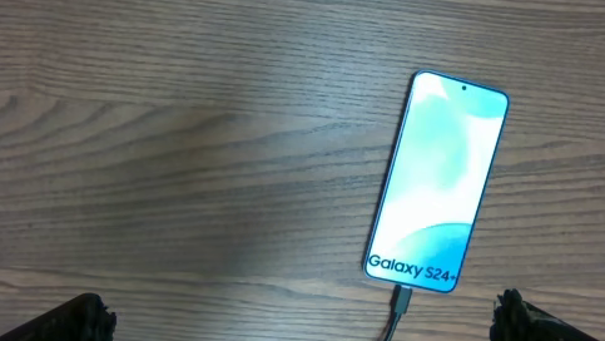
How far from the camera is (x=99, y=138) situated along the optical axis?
0.286m

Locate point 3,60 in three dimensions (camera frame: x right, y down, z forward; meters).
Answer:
(-0.203, -0.074, 0.276)

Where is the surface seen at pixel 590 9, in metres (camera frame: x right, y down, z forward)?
(0.220, -0.123, 0.306)

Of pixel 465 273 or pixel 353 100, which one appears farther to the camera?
pixel 465 273

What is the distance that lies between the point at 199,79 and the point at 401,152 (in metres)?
0.154

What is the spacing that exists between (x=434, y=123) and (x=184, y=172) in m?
0.185

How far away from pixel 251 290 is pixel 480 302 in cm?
18.4

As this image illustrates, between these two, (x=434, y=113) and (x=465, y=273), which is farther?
(x=465, y=273)

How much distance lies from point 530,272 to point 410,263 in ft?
0.348

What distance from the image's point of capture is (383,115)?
0.990ft

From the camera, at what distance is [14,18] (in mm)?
273

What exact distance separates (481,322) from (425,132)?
6.48 inches

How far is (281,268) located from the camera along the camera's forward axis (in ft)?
1.010

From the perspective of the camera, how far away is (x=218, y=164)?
29.5 centimetres

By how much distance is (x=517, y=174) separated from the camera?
12.43 inches

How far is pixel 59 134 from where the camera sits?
0.284 metres

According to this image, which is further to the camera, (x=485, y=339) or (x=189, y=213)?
(x=485, y=339)

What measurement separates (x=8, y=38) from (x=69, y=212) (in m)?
0.124

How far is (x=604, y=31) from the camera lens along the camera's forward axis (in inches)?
12.17

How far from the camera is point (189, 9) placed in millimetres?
282

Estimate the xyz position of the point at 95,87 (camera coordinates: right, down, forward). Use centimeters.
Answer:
(-14.3, -5.8, 28.2)
